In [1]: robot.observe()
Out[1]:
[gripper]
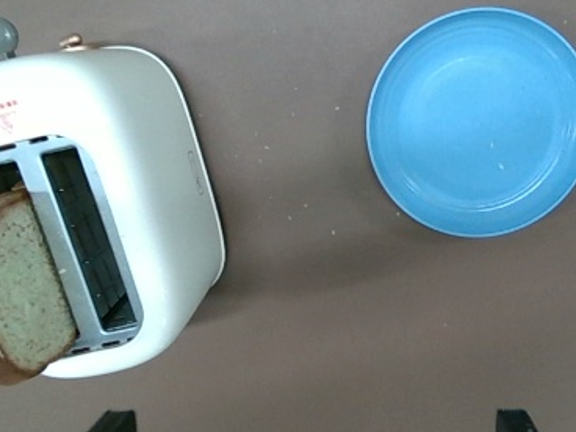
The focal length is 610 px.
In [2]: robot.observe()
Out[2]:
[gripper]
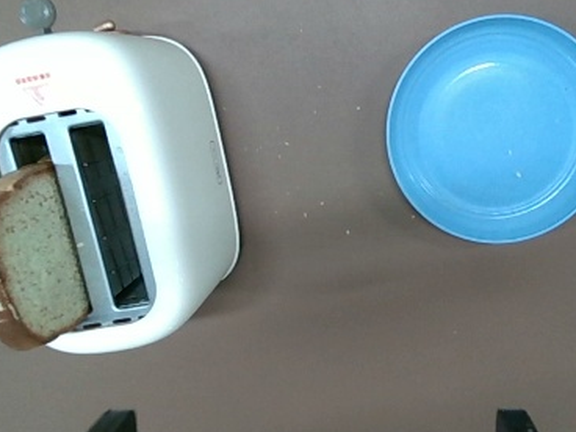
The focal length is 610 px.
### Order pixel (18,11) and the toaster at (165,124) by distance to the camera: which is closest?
The toaster at (165,124)

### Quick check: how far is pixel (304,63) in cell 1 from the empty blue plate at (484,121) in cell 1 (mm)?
167 mm

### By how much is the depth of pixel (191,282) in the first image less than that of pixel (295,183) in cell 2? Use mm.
100 mm

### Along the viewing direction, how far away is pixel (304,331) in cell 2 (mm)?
597 mm

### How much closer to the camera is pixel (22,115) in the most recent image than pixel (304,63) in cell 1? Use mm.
112 mm

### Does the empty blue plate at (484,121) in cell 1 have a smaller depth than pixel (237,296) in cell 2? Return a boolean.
True

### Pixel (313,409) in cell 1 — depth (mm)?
621 mm

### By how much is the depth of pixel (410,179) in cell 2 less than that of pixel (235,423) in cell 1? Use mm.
101 mm

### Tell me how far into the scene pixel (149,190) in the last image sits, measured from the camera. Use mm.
417 mm

